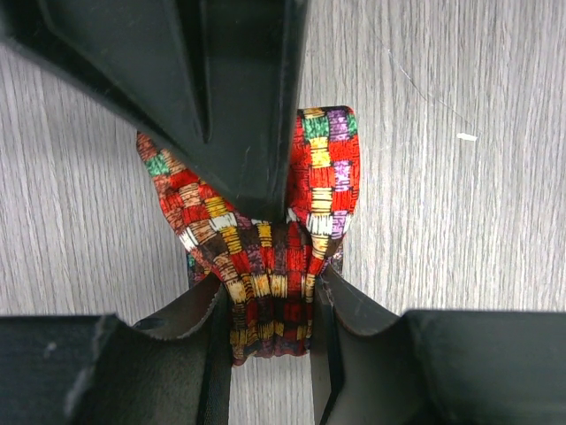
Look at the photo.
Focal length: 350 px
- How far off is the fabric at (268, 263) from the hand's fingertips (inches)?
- My estimate: 1.6 in.
